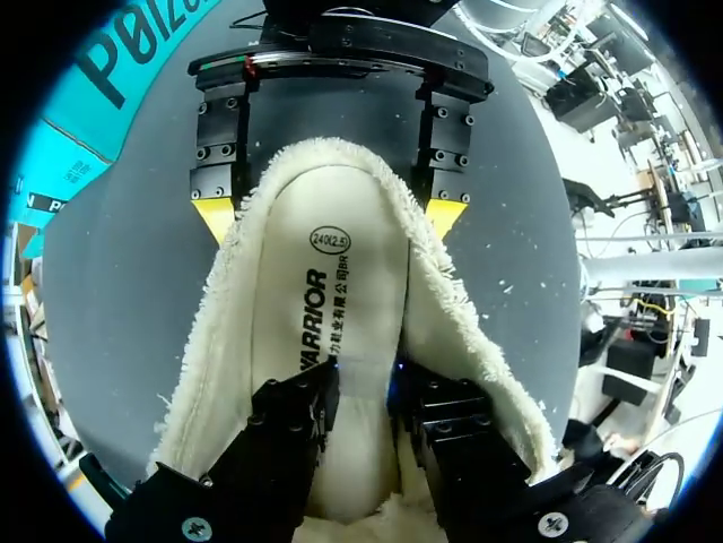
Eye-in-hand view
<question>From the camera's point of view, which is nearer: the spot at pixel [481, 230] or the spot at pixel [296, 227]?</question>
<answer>That would be the spot at pixel [296, 227].</answer>
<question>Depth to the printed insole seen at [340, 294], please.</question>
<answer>Looks like 9.7 centimeters.</answer>
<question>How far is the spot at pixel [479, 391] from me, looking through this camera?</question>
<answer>The camera is 7.1 centimeters from the spot at pixel [479, 391].</answer>
